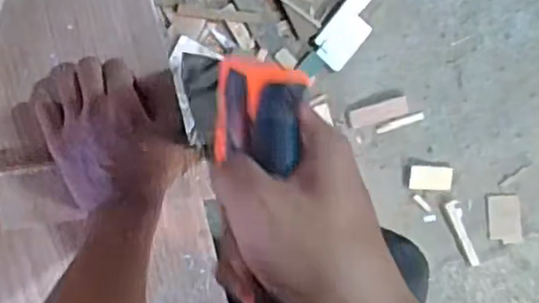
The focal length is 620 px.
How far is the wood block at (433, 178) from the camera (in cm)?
136.7
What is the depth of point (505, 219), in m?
1.400
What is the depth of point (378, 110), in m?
1.333
